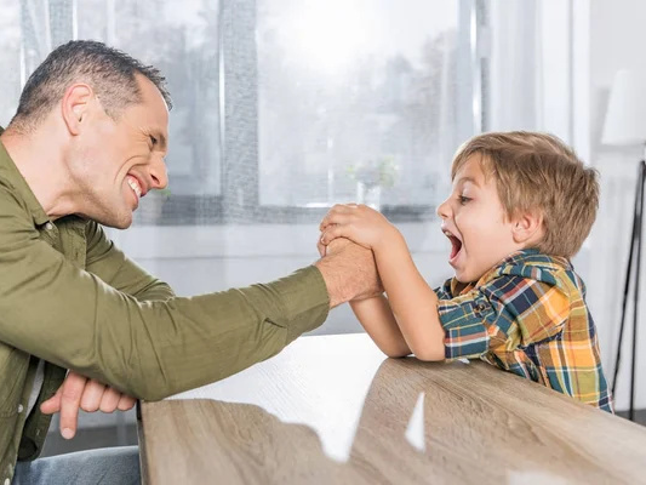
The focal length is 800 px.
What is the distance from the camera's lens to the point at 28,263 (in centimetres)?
102

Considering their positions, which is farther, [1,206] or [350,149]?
[350,149]

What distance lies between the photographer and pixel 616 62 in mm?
3665

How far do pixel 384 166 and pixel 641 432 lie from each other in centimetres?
266

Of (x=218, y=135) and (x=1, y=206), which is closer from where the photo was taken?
(x=1, y=206)

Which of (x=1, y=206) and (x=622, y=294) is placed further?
(x=622, y=294)

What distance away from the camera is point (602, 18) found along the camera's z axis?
143 inches

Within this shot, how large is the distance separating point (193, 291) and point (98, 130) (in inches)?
77.3

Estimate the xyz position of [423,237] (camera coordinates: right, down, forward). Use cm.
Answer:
(44, -2, 352)

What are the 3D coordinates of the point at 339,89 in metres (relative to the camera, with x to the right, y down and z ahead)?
(0.07, -0.65, 3.39)

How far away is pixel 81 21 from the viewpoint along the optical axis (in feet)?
10.1

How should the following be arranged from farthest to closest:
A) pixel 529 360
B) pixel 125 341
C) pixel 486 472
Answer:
pixel 529 360 > pixel 125 341 > pixel 486 472

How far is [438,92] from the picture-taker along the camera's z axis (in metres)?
3.51

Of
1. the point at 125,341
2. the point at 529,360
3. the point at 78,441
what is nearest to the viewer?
the point at 125,341

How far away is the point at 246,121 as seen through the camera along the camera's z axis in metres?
3.27

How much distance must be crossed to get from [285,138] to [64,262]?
234cm

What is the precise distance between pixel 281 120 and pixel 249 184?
301 mm

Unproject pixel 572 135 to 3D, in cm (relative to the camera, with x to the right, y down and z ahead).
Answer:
(111, -47, 354)

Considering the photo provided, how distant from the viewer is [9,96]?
3.04 meters

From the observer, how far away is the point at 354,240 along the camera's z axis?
1365mm

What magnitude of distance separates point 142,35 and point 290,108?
0.66 metres

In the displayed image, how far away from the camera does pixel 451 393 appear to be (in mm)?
1073

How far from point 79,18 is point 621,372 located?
2881 millimetres
